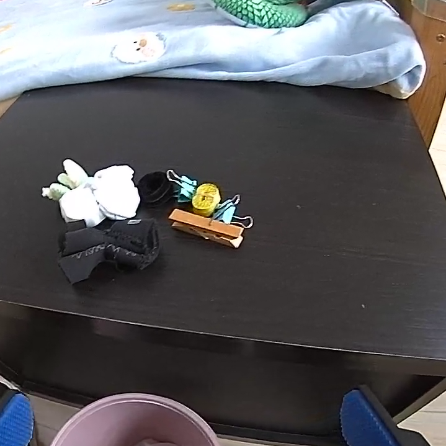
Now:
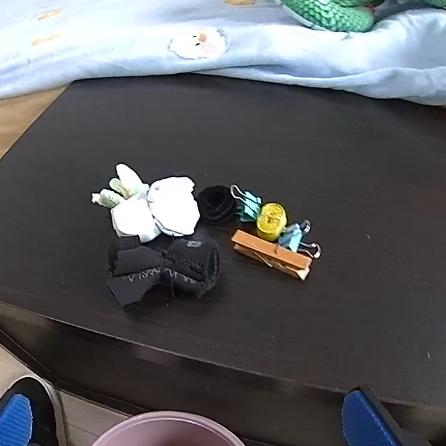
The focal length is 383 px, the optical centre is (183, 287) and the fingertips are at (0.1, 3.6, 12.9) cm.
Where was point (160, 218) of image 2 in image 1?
[104, 204]
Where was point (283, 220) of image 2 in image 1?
[217, 197]
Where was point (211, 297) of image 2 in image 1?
[152, 269]
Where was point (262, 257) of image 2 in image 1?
[198, 231]
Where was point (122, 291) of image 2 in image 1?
[71, 269]
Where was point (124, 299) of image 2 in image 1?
[74, 277]
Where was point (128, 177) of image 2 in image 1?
[74, 171]
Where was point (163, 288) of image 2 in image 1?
[109, 264]
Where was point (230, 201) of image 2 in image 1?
[167, 185]
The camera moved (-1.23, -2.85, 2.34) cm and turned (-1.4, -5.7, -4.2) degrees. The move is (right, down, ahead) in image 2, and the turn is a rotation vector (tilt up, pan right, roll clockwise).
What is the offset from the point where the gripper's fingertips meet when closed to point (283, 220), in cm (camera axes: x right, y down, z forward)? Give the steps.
In image 1: (217, 197)
Lens distortion: small
Corrected for the turn = (217, 197) rotated by (1.4, 5.7, 4.2) degrees = (263, 190)
Parallax in y = 190 − 220 = -30 px
Pixels from centre = 190 − 287 = -97 px
Depth = (focal length × move down − pixels from centre × move ahead) / parallax = (383 × (-2.85) − (-97) × 2.34) / (-30) = (-1091.55 − (-226.98)) / (-30) = -864.57 / (-30) = 28.8 cm
Right of the camera ≈ 7.8 cm
Down from the camera ≈ -5.2 cm
Offset = (right, down, depth) − fingertips = (7.8, -5.2, 28.8) − (0.1, 3.6, 12.9) = (7.7, -8.8, 15.9) cm
Is that point where the fingertips would close? no
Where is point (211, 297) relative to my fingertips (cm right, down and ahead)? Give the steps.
In image 1: (152, 269)
Lens distortion: small
Corrected for the turn = (152, 269) rotated by (1.4, 5.7, 4.2) degrees = (192, 259)
Parallax in y = 259 − 297 = -38 px
Pixels from centre = 259 − 287 = -28 px
Depth = (focal length × move down − pixels from centre × move ahead) / parallax = (383 × (-2.85) − (-28) × 2.34) / (-38) = (-1091.55 − (-65.52)) / (-38) = -1026.03 / (-38) = 27.0 cm
Right of the camera = (x − centre x) × depth / focal length = (211 − 183) × 27.0 / 383 = 2.0 cm
Down from the camera = (y − centre y) × depth / focal length = (297 − 287) × 27.0 / 383 = 0.7 cm
Offset = (right, down, depth) − fingertips = (2.0, 0.7, 27.0) − (0.1, 3.6, 12.9) = (1.9, -2.9, 14.1) cm
Is that point where the fingertips would close? no
